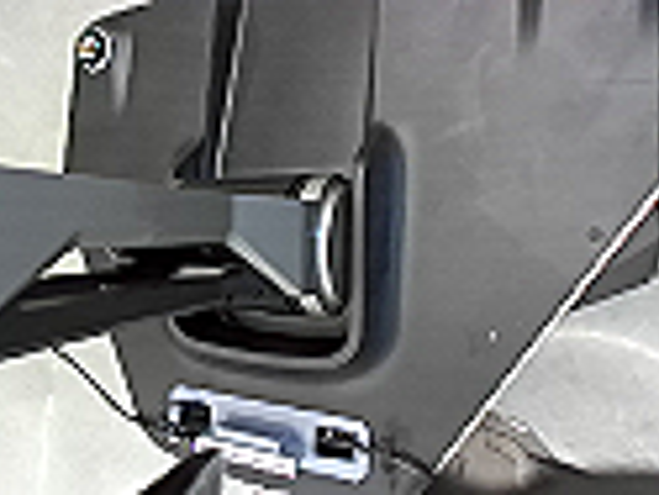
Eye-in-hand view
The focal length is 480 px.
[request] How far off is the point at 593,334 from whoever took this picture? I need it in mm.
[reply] About 645 mm
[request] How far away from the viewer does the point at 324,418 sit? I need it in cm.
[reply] About 43.0 cm
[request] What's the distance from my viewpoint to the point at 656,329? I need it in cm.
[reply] About 61.9 cm
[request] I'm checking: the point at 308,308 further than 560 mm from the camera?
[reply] No
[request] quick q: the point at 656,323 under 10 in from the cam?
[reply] No
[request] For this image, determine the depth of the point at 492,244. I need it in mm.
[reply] About 391 mm
